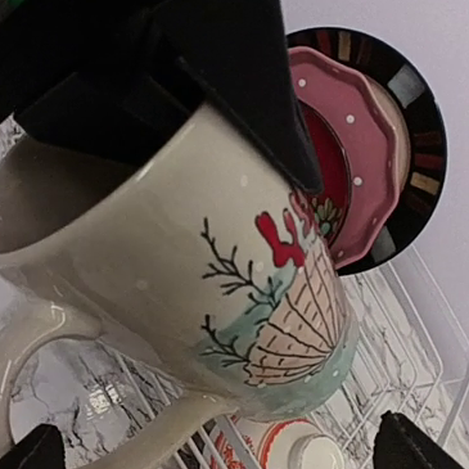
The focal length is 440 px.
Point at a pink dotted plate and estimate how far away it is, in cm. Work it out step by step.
Location: (352, 131)
Endpoints: (337, 61), (365, 255)
Size in pixels = sqrt((365 - 337)^2 + (255 - 61)^2) = 196 px
True size: about 15.2 cm
Depth = focal length * true size / size in pixels = 440 * 15.2 / 196 = 34.1 cm
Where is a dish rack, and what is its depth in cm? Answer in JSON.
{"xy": [415, 364], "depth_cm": 52.8}
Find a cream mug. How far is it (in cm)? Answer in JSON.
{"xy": [189, 261], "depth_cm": 9.6}
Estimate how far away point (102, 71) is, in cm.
7.3
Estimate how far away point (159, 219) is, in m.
0.088
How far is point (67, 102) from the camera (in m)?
0.076
